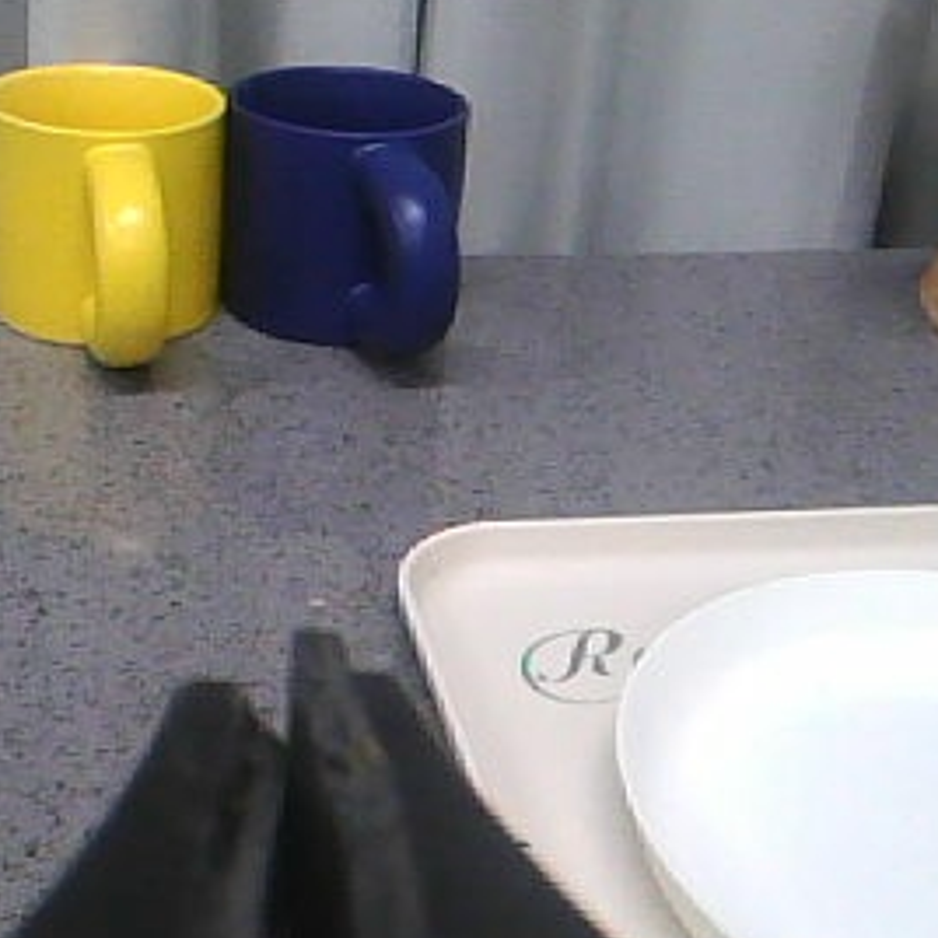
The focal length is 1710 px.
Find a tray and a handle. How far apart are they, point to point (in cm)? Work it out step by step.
Tray: at (530, 617), depth ≈ 46.8 cm
Handle: at (124, 313), depth ≈ 57.2 cm
Offset in the image plane ≈ 14.9 cm
Depth offset = 57.2 − 46.8 = 10.4 cm
Total distance = √(offset in the image plane² + depth offset²) = √(14.9² + 10.4²) = 18.2 cm
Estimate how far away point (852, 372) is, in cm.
62.9
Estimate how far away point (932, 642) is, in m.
0.453
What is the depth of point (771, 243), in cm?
73.3
